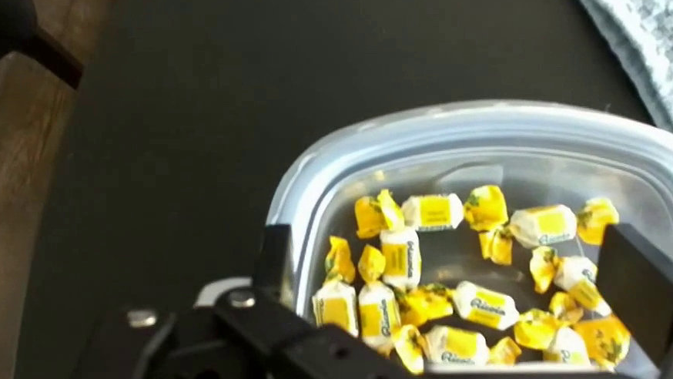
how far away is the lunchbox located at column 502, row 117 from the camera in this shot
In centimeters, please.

Maybe 20.1 cm.

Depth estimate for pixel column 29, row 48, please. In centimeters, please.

59.0 cm from the camera.

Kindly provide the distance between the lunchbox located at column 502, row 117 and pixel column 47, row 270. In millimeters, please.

roughly 188 mm

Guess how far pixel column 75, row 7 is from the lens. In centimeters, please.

Looks like 105.0 cm.

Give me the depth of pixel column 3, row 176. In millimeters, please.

Approximately 965 mm.

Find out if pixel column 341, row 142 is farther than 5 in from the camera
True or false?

true

